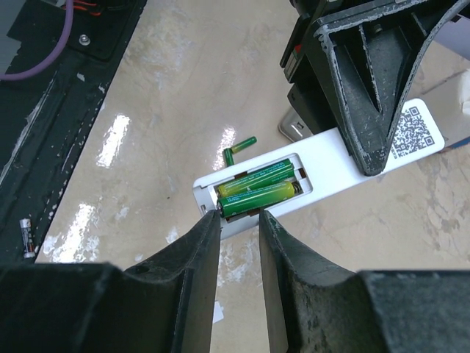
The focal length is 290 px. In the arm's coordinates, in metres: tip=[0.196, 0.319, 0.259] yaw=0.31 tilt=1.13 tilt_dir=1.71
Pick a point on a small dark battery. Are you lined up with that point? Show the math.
Small dark battery: pixel (25, 223)
Going straight down, the gripper lands at: (237, 216)
Offset right in the image ≈ -0.168 m
Offset up in the image ≈ 0.009 m (measured in the arm's xy plane; from this camera angle, the point appears below the landing spot)
Image right, in the arm's axes = (cos(yaw), sin(yaw)) = (cos(0.31), sin(0.31)) = (0.952, 0.305)
Image up, in the arm's axes = (-sin(yaw), cos(yaw)) = (-0.305, 0.952)
Move = offset right × image right + offset up × image up = -0.168 × (0.952, 0.305) + 0.009 × (-0.305, 0.952) = (-0.163, -0.043) m
New position = tip + move = (0.196, 0.319) + (-0.163, -0.043) = (0.033, 0.276) m
Length of the move = √((-0.163)² + (-0.043)²) = 0.169 m
Lined up (within 0.02 m)? 0.169 ≥ 0.02, so no
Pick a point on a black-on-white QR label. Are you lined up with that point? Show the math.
Black-on-white QR label: pixel (413, 137)
Going straight down, the gripper lands at: (237, 216)
Offset right in the image ≈ 0.099 m
Offset up in the image ≈ 0.046 m
Image right, in the arm's axes = (cos(yaw), sin(yaw)) = (cos(0.31), sin(0.31)) = (0.952, 0.305)
Image up, in the arm's axes = (-sin(yaw), cos(yaw)) = (-0.305, 0.952)
Move = offset right × image right + offset up × image up = 0.099 × (0.952, 0.305) + 0.046 × (-0.305, 0.952) = (0.080, 0.074) m
New position = tip + move = (0.196, 0.319) + (0.080, 0.074) = (0.276, 0.393) m
Length of the move = √(0.080² + 0.074²) = 0.109 m
Lined up (within 0.02 m)? 0.109 ≥ 0.02, so no
